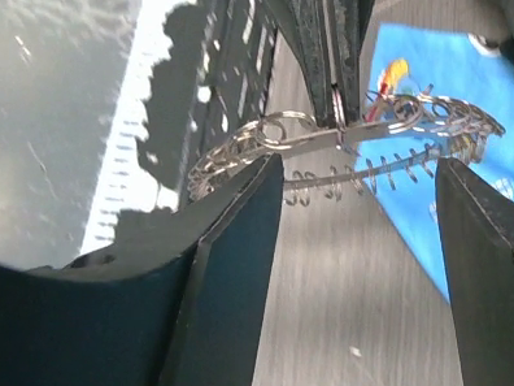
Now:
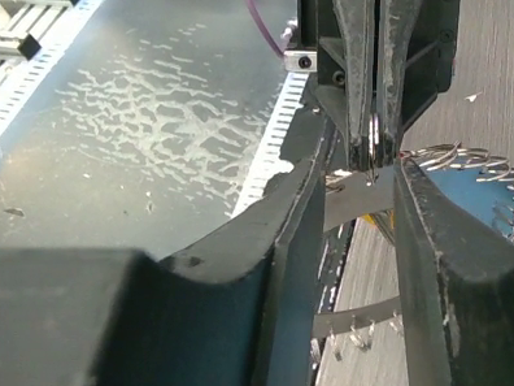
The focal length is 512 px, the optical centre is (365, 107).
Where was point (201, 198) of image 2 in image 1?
[89, 41]
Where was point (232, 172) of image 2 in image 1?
[122, 7]
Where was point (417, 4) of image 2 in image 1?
moved
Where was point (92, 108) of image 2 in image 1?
out of view
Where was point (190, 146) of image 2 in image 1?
out of view
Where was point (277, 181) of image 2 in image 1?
[178, 13]
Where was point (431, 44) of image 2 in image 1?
moved
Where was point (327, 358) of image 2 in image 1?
hidden
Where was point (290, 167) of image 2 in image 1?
out of view
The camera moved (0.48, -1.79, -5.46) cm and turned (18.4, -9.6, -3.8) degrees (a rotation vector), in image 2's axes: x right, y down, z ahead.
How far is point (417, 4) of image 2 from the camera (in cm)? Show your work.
In image 1: it moved, so can't triangulate
Estimated depth ≈ 17.9 cm
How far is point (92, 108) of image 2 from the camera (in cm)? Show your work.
In image 1: out of view, so can't triangulate
Estimated depth ≈ 64.5 cm
